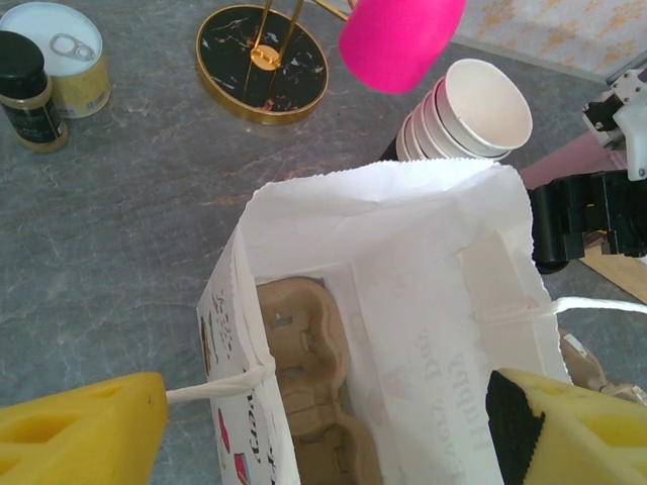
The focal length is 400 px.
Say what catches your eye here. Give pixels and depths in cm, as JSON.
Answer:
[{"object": "plain magenta goblet", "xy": [400, 40], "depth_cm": 29.5}, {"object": "brown moulded-pulp carrier", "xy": [304, 354], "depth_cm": 36.4}, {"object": "white paper bag", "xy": [424, 262], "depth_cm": 23.4}]

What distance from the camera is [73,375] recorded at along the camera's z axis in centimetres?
31.6

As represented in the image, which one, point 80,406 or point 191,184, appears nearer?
point 80,406

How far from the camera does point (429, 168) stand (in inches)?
6.23

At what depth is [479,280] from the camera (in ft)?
0.654

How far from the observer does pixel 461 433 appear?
0.734ft

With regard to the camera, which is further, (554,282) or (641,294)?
(641,294)

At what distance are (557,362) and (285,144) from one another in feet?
1.195

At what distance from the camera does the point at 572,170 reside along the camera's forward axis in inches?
18.79

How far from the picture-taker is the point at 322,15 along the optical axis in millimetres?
544

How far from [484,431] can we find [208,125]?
377 mm

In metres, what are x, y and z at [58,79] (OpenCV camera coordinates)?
(-0.218, -0.138, 0.330)

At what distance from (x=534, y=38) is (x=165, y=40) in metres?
0.612

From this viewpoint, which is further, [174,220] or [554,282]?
[554,282]

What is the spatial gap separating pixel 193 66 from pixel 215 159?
0.388ft

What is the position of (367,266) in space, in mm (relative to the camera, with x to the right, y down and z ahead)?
(35, 17, 289)

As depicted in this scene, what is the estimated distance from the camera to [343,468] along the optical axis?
328 mm

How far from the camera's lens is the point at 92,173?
0.370 m
